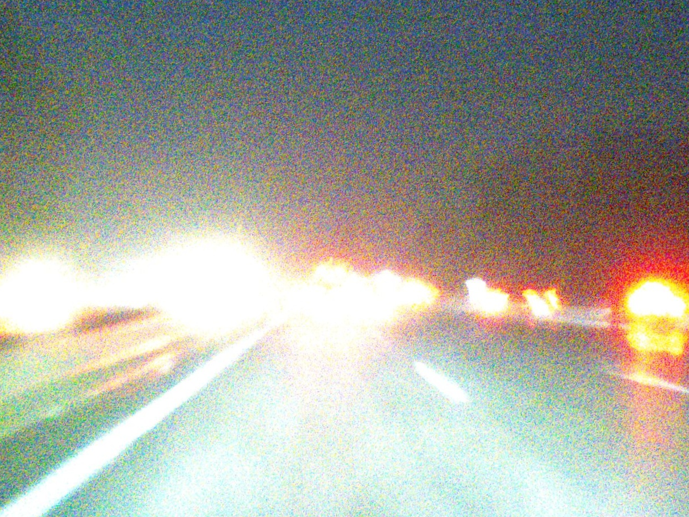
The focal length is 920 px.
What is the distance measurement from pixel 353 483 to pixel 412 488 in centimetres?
48

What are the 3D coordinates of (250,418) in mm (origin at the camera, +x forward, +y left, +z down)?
(10877, 1119, 1814)

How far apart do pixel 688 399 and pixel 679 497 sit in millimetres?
6368

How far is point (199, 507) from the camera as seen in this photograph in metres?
6.40

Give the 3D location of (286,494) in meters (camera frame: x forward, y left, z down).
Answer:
(6.83, 0.43, 1.69)

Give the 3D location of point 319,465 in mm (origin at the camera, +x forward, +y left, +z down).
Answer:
(7626, 208, 1648)

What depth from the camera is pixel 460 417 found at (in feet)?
36.0

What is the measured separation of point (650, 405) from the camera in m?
12.2

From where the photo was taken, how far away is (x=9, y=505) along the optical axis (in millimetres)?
6411

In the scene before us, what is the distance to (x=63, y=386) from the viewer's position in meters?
11.3

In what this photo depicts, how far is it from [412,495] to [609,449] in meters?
3.05

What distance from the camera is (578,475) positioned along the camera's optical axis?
298 inches

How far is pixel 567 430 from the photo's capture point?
10.2m

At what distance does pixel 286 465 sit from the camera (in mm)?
7898

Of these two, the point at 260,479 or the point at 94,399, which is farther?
the point at 94,399

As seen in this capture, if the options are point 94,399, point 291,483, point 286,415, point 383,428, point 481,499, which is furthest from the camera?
point 94,399

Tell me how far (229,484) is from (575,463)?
3.15 metres

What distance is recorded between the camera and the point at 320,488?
6.94 metres

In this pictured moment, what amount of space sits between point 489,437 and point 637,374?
811 cm

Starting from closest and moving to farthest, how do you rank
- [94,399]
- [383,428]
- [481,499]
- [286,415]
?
[481,499]
[383,428]
[286,415]
[94,399]

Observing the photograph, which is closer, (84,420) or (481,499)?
(481,499)

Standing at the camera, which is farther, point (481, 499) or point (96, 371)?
point (96, 371)

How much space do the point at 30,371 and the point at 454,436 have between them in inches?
188
